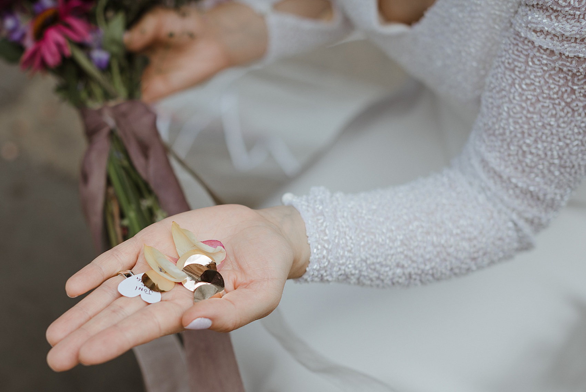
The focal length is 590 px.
(1) Work out how long the white heart-shaped confetti @ (138, 289) is. Use m. Return JSON.
Solution: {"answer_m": 0.026}
(2) Tell me how far into the scene the white heart-shaped confetti @ (138, 289) sits, measured from the camera. Use m. Return JSON.
Solution: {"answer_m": 0.357}
